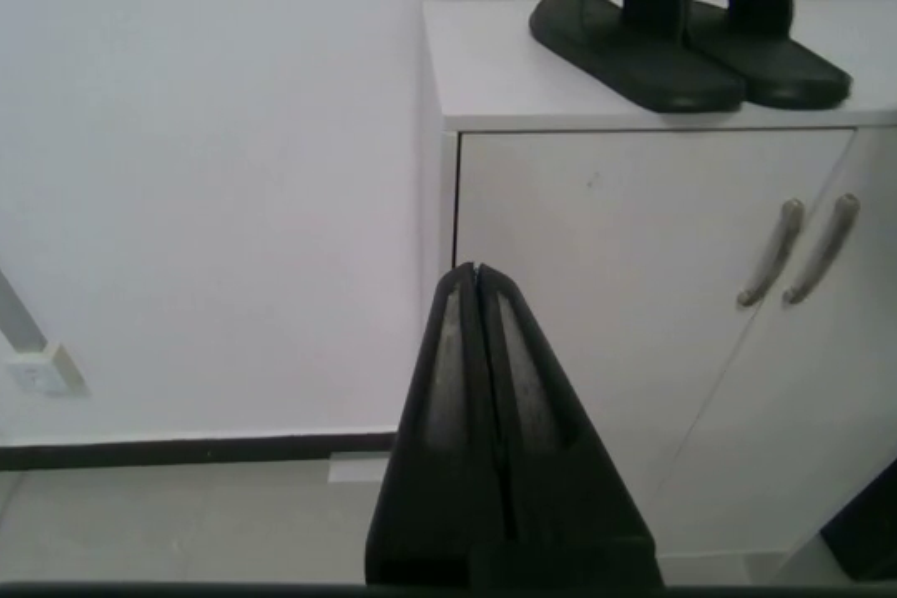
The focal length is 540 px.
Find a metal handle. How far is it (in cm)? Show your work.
Location: (778, 251)
Endpoints: (748, 306), (800, 202)
Size in pixels = √((800 − 748)² + (306 − 202)²) = 116 px
Real size ≈ 8.1 cm
Depth = focal length × real size ÷ size in pixels = 540 × 8.1 ÷ 116 = 37.7 cm
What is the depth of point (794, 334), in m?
0.418
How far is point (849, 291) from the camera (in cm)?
39.8
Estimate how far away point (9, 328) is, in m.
0.654
